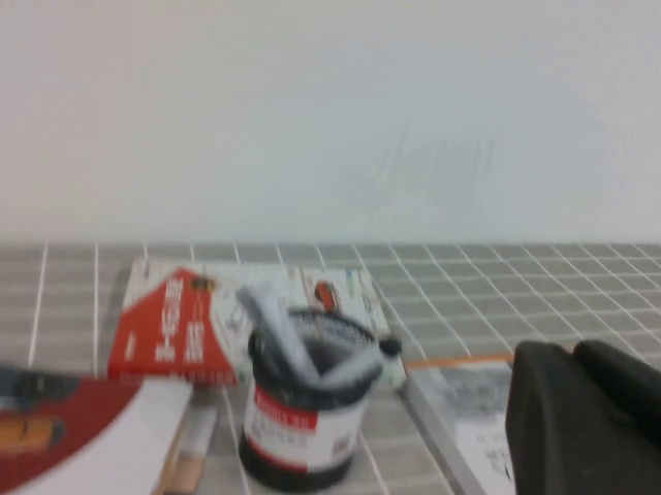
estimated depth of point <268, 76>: 61.7 cm.
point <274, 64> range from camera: 61.2 cm.
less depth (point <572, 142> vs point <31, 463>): Point <31, 463>.
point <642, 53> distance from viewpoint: 71.7 cm.
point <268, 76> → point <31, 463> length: 40.1 cm.
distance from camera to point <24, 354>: 49.5 cm.
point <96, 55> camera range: 56.6 cm.
